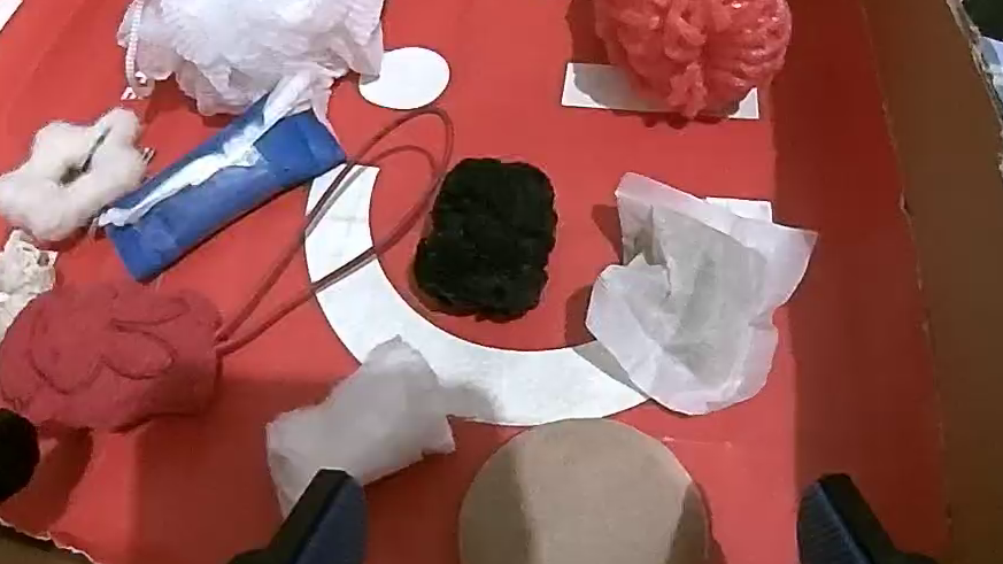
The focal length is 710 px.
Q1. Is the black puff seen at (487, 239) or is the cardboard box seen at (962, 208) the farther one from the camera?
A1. The black puff

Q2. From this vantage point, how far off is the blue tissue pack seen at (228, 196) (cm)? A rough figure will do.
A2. Around 19cm

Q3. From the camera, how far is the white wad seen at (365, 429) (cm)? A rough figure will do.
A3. Around 15cm

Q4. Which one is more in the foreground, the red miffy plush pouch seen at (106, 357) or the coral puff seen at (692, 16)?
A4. The red miffy plush pouch

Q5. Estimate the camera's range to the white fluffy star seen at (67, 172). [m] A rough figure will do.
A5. Around 0.21m

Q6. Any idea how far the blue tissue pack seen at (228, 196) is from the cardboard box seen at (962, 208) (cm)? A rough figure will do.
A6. Around 19cm

